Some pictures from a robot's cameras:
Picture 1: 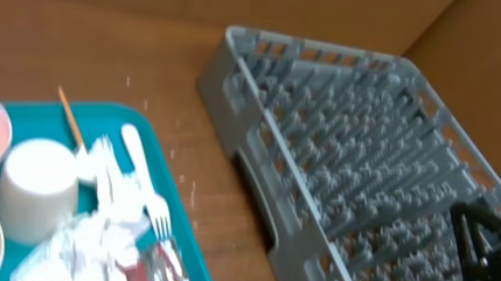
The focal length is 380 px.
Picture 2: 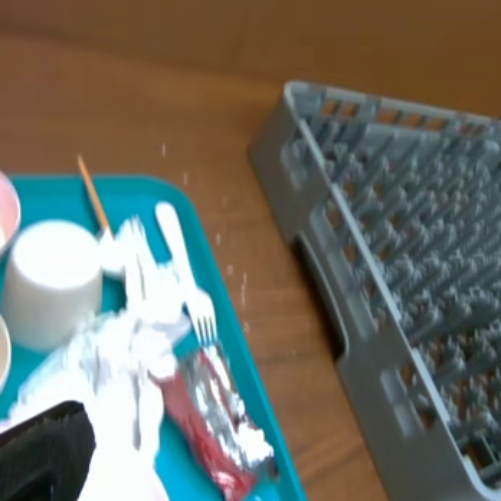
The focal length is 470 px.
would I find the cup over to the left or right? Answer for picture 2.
Left
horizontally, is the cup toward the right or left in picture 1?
Left
